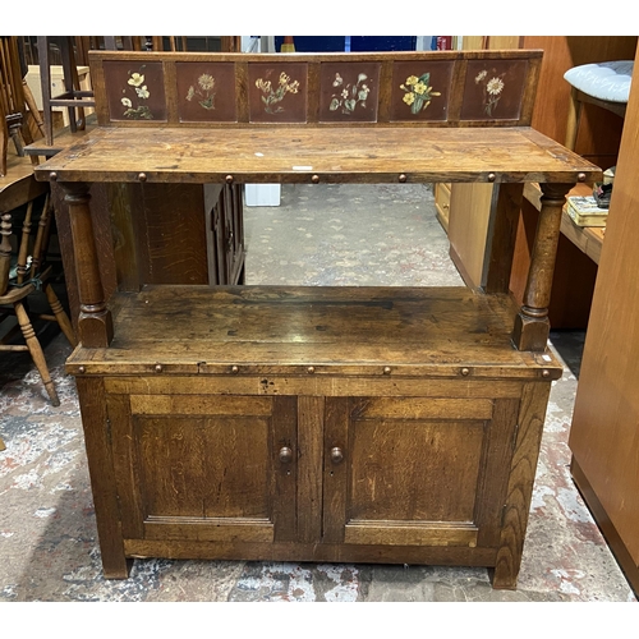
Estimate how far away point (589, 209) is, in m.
2.594
